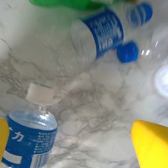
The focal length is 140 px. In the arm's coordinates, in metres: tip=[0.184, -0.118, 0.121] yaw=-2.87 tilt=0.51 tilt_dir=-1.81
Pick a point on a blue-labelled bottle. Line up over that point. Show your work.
Blue-labelled bottle: at (32, 136)
Spot straight below the gripper: (49, 98)
Gap right in the picture ≈ -0.025 m
Gap up in the picture ≈ -0.028 m
Picture right, in the arm's axes = (cos(yaw), sin(yaw)) = (cos(-2.87), sin(-2.87)) = (-0.963, -0.268)
Picture up, in the arm's axes = (-sin(yaw), cos(yaw)) = (0.268, -0.963)
Move = gap right × picture right + gap up × picture up = -0.025 × (-0.963, -0.268) + (-0.028) × (0.268, -0.963) = (0.017, 0.034) m
Goal = tip + move = (0.184, -0.118) + (0.017, 0.034) = (0.201, -0.084) m
Distance to move = √(0.017² + 0.034²) = 0.038 m
Already lined up (within 0.02 m)? 0.038 ≥ 0.02, so no
